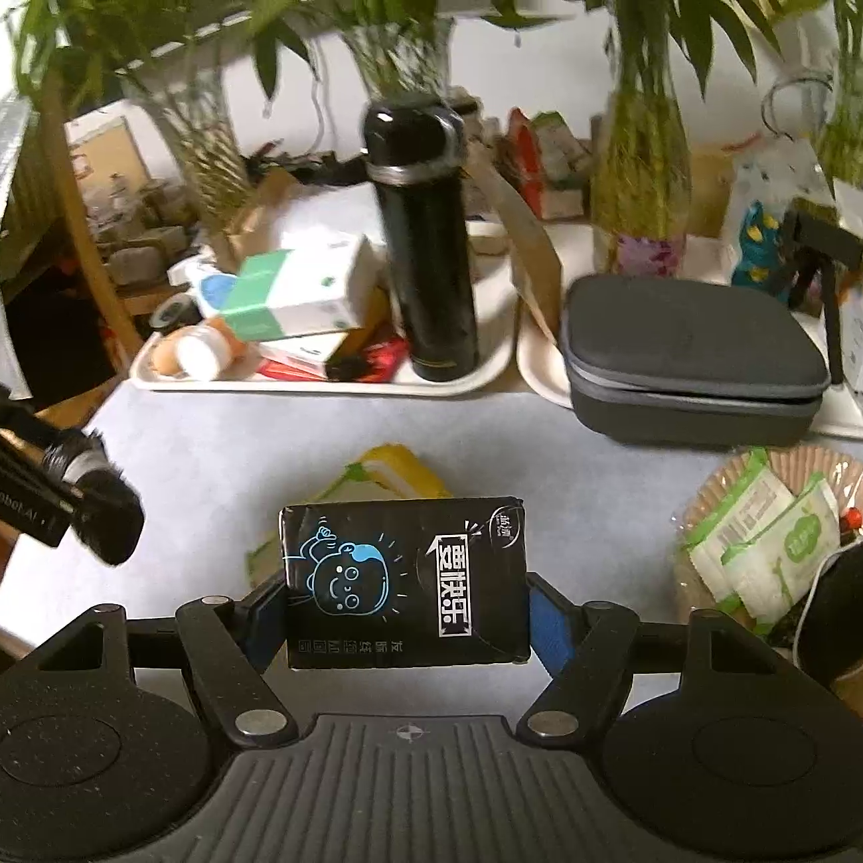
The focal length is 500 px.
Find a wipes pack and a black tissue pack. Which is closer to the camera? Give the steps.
Wipes pack: at (396, 470), depth ≈ 33.9 cm
Black tissue pack: at (404, 581), depth ≈ 12.3 cm
Depths: 12.3 < 33.9
Answer: black tissue pack
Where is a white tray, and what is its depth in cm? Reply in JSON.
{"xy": [469, 381], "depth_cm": 40.9}
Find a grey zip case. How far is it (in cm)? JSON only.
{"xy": [692, 354], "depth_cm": 29.7}
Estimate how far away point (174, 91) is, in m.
0.38
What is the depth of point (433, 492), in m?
0.33
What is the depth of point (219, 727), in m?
0.05
